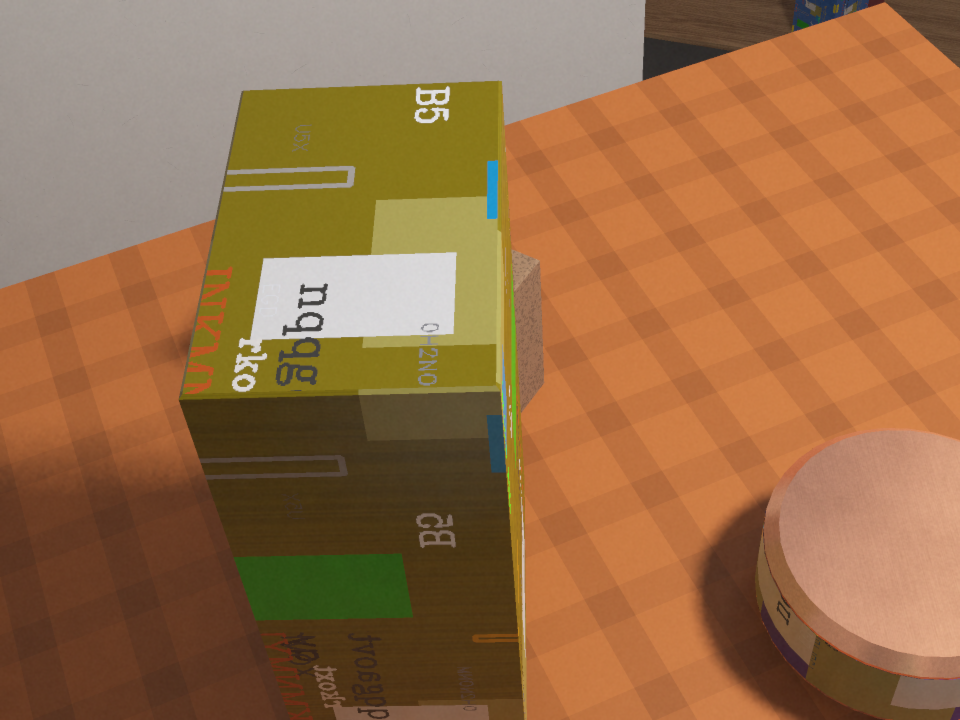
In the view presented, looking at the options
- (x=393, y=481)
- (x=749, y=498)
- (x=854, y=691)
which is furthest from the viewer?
(x=749, y=498)

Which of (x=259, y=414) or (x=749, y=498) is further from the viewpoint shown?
(x=749, y=498)

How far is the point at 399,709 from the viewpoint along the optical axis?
369 millimetres

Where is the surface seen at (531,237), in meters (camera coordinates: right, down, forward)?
(0.020, -0.047, 0.532)

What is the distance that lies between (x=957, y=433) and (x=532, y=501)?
5.66 inches

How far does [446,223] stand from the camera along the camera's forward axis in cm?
30.0

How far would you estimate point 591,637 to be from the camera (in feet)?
1.366

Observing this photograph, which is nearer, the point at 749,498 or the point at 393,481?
the point at 393,481

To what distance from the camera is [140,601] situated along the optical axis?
434mm

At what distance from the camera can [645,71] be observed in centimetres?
182.0

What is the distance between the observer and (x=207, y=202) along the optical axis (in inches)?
33.59

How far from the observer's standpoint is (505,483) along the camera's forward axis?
11.47 inches

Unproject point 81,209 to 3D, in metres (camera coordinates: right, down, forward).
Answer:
(-0.237, -0.089, 0.819)

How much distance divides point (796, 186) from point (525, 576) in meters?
0.208

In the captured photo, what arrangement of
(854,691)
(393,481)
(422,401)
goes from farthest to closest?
(854,691), (393,481), (422,401)

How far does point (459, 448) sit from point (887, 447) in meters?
0.182

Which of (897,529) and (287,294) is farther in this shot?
(897,529)

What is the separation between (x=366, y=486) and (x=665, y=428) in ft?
0.640

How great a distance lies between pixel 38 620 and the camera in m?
0.432

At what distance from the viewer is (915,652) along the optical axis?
36.8 cm

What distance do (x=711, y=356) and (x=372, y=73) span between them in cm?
41.6

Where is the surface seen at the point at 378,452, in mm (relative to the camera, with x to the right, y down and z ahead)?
(-21, 19, 284)

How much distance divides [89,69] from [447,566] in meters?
0.529
